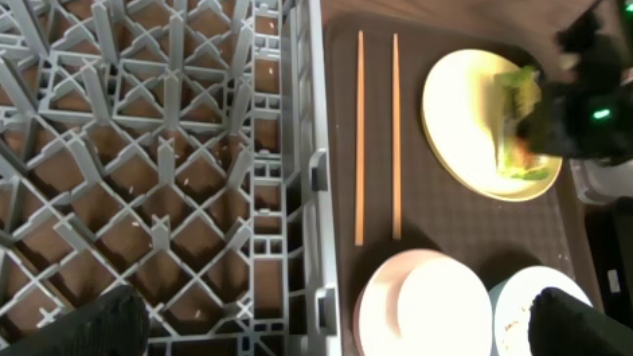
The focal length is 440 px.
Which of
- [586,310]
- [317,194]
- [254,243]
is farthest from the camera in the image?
[254,243]

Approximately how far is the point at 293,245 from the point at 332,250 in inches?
3.20

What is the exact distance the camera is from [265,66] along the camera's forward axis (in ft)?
1.39

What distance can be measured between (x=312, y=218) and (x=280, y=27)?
0.718ft

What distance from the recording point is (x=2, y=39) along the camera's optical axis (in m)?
0.35

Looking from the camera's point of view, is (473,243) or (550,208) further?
(550,208)

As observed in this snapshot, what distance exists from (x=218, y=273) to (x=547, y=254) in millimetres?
346

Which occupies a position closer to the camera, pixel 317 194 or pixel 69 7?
pixel 317 194

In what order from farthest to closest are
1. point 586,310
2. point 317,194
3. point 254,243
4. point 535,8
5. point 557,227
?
point 535,8
point 557,227
point 254,243
point 317,194
point 586,310

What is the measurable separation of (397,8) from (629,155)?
29.9 cm

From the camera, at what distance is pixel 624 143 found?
33.4cm

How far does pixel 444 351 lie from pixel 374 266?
0.09 metres

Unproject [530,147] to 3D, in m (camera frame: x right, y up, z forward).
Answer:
(0.200, 0.029, 0.399)

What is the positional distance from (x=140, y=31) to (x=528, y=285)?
1.395 ft

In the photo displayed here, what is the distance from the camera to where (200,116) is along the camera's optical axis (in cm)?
38.8

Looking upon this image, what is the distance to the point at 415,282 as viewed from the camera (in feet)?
1.12

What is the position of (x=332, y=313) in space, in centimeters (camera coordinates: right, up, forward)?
(1.1, -8.6, 28.1)

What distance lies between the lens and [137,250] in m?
0.35

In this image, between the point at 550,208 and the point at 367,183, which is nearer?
the point at 367,183

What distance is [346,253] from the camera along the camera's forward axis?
0.40 meters

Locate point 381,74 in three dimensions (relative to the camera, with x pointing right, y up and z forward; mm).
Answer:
(71, 114, 473)

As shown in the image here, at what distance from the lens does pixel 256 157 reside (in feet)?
1.27

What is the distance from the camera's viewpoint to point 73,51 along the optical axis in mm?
374
